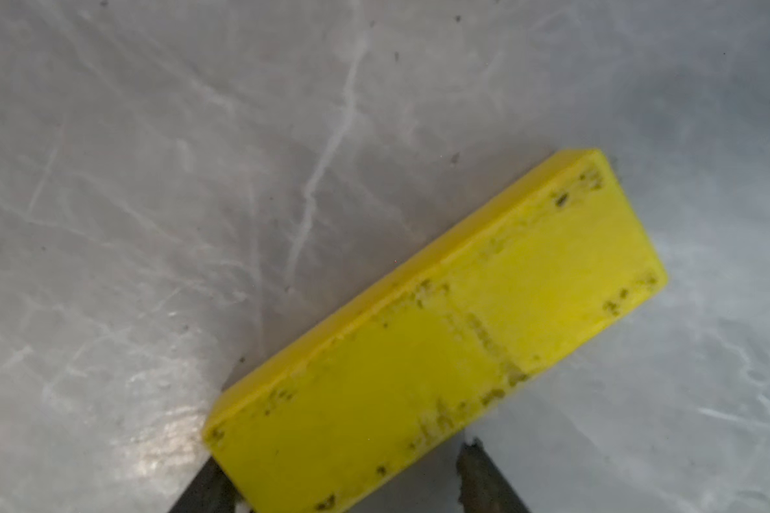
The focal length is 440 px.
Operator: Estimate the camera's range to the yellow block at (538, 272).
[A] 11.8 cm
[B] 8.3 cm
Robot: [B] 8.3 cm
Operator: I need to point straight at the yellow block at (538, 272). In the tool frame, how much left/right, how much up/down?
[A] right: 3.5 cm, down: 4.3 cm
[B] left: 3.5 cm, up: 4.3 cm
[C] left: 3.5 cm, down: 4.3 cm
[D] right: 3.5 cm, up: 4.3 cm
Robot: [D] right: 3.5 cm, up: 4.3 cm
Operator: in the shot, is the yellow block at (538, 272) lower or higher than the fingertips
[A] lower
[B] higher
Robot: [B] higher
